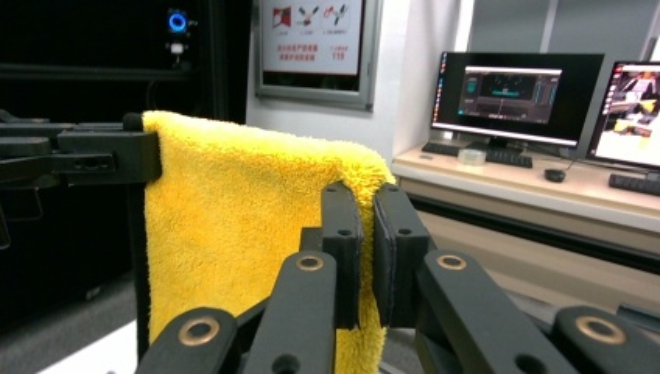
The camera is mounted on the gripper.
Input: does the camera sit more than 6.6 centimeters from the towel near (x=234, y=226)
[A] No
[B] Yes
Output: [B] Yes
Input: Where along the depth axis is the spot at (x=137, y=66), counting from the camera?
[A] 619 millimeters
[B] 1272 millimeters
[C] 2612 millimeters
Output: [B] 1272 millimeters
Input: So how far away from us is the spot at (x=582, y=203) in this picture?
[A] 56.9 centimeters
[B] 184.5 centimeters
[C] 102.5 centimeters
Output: [C] 102.5 centimeters
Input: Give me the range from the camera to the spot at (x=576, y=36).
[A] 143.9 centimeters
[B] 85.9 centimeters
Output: [A] 143.9 centimeters
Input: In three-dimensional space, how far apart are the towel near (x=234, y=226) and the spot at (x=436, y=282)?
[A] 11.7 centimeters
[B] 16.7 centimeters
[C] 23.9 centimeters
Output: [A] 11.7 centimeters
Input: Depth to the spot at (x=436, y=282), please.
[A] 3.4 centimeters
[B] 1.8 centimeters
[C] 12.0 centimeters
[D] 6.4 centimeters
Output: [D] 6.4 centimeters
